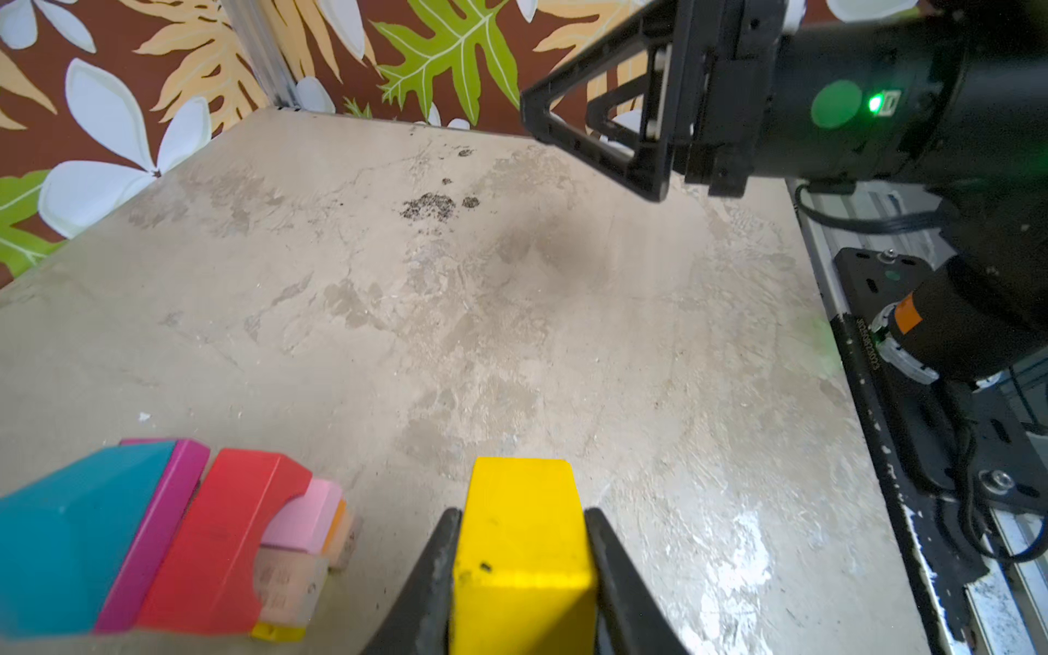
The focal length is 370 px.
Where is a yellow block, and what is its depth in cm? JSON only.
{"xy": [525, 571], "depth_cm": 7.3}
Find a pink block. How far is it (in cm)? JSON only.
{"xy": [300, 526], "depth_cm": 17.1}
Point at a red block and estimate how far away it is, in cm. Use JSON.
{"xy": [202, 599], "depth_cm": 13.3}
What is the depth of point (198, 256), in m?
0.350
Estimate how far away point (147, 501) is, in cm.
13.5
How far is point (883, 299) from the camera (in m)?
0.293
